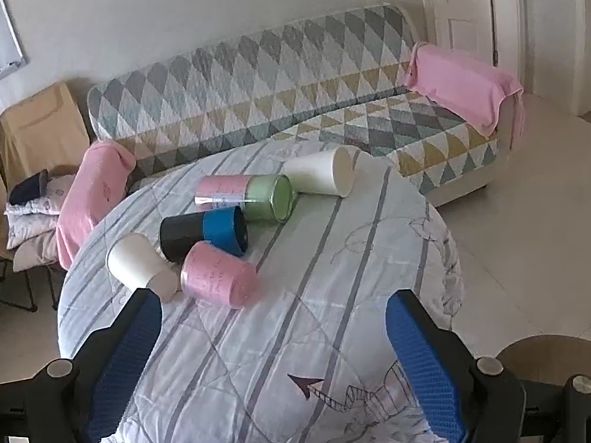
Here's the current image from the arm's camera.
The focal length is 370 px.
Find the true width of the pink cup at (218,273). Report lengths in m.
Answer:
The pink cup at (218,273): about 0.059 m.
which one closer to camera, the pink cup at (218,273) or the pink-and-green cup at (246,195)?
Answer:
The pink cup.
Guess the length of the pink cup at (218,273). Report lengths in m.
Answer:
close to 0.095 m
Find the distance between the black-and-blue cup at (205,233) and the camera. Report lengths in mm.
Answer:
Approximately 454 mm.
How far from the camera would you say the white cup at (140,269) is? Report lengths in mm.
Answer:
Looks like 418 mm.
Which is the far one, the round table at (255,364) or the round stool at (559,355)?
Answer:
The round stool is the farther one.
